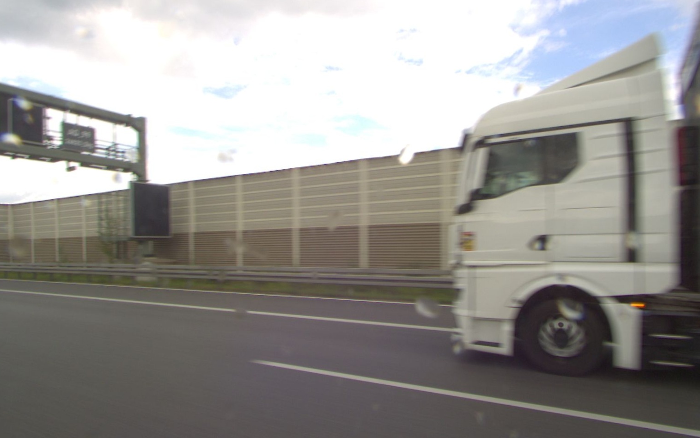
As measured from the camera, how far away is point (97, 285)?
20.2 m

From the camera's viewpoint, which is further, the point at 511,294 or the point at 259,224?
the point at 259,224

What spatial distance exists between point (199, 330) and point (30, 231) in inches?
1518

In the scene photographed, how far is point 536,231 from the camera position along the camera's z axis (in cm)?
578

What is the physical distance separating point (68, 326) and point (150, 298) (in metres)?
5.71

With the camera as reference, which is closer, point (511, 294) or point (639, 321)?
point (639, 321)

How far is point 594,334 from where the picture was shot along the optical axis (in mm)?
5376

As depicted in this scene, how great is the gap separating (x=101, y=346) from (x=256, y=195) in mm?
18418

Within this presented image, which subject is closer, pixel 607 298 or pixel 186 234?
pixel 607 298

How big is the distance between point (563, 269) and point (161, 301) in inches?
455

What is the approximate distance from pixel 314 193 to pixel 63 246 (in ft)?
80.0

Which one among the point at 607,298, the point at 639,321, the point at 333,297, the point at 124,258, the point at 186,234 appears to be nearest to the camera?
the point at 639,321

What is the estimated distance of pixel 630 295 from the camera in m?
5.40

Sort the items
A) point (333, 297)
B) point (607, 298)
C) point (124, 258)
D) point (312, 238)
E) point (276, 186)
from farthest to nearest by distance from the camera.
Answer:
1. point (124, 258)
2. point (276, 186)
3. point (312, 238)
4. point (333, 297)
5. point (607, 298)

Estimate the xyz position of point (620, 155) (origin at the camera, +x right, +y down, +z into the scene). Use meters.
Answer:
(3.09, -0.69, 5.35)

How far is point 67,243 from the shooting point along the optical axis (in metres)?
34.9

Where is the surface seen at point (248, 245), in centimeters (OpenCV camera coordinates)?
(-570, 141, 2508)

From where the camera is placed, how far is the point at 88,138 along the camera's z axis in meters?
23.7

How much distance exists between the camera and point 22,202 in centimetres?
3917

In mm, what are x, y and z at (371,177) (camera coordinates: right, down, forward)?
(999, -1832, 21463)

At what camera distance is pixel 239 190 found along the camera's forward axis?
84.1ft

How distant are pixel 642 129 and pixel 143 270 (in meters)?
20.7

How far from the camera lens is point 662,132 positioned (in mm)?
5204
